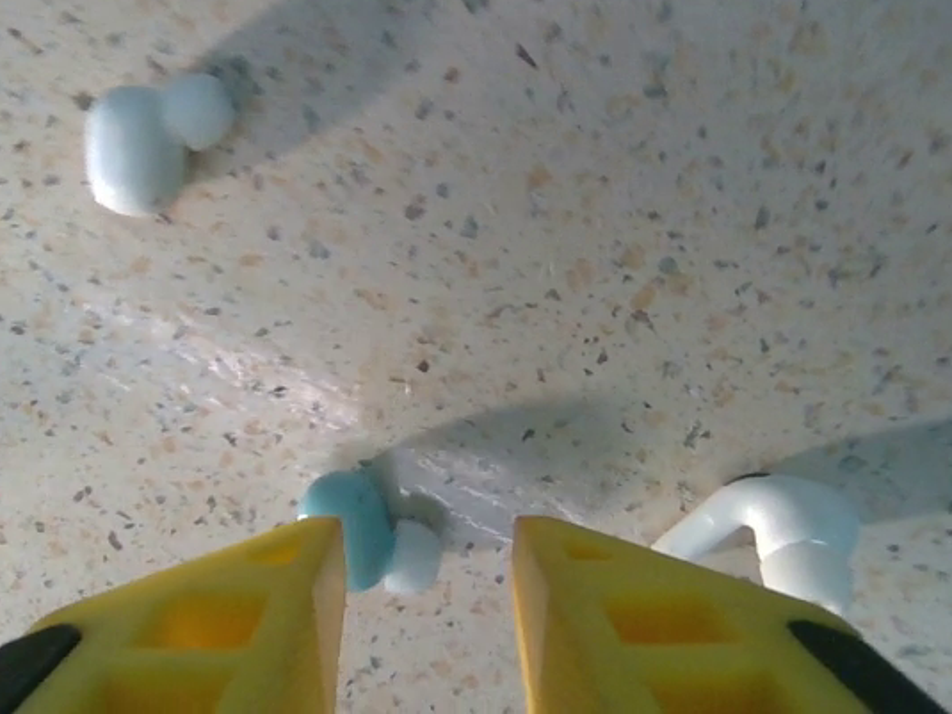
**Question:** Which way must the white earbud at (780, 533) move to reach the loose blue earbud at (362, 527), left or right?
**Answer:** Left.

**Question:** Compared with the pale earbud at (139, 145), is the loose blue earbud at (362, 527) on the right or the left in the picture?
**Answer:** Right.

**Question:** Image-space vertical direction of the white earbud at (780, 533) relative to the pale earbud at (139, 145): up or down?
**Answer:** Down.

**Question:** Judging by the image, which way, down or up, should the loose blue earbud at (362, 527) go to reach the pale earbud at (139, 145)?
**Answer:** Up.

